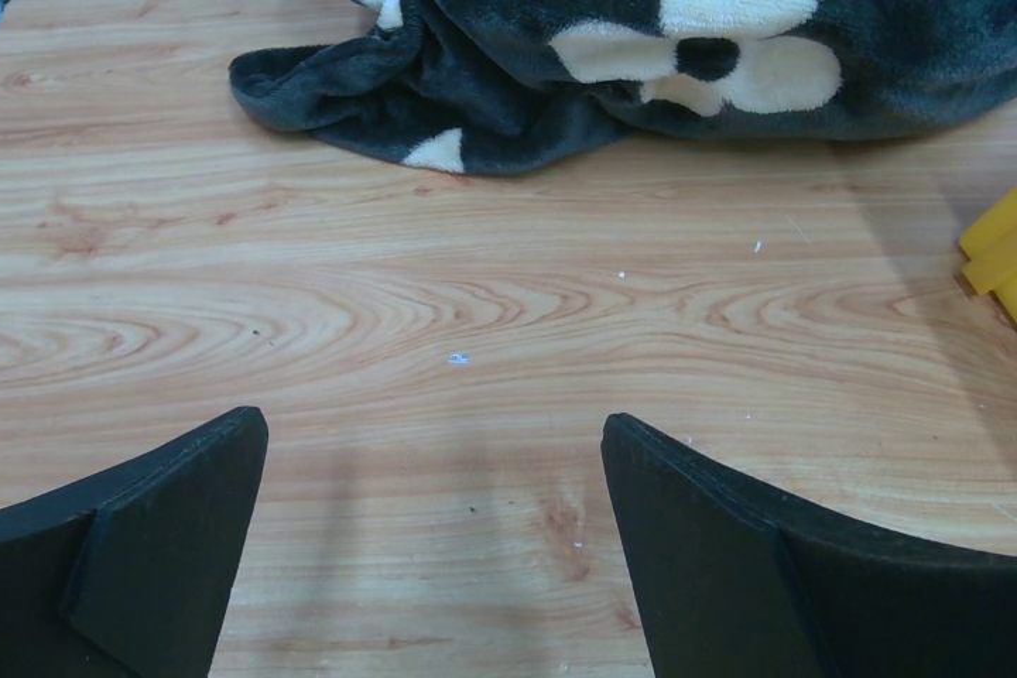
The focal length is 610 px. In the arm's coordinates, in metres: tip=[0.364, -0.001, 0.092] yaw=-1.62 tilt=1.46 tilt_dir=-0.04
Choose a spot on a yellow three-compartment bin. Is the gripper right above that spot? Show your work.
Yellow three-compartment bin: pixel (989, 239)
Going straight down, the gripper lands at: (441, 520)
Offset right in the picture ≈ 0.226 m
Offset up in the picture ≈ 0.112 m
Picture right, in the arm's axes = (cos(yaw), sin(yaw)) = (cos(-1.62), sin(-1.62)) = (-0.049, -0.999)
Picture up, in the arm's axes = (-sin(yaw), cos(yaw)) = (0.999, -0.049)
Move = offset right × picture right + offset up × picture up = 0.226 × (-0.049, -0.999) + 0.112 × (0.999, -0.049) = (0.101, -0.231) m
Target = tip + move = (0.364, -0.001) + (0.101, -0.231) = (0.465, -0.232) m
Length of the move = √(0.101² + (-0.231)²) = 0.252 m
Lined up (within 0.02 m)? 0.252 ≥ 0.02, so no
